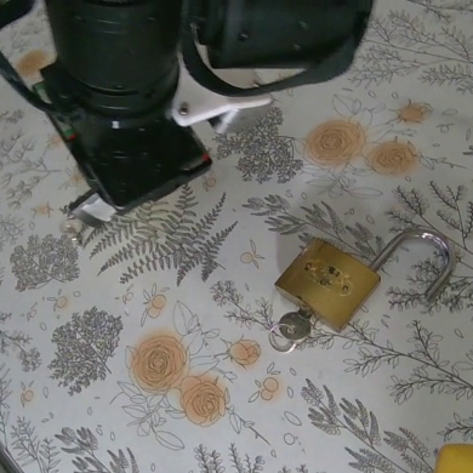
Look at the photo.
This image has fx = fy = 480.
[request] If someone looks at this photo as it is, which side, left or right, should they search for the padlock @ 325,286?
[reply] right
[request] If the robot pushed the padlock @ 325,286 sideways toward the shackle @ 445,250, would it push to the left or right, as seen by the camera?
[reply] right
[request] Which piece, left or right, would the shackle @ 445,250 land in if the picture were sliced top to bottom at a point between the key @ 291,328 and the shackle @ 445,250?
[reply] right
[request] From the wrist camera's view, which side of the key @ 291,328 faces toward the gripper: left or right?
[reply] left
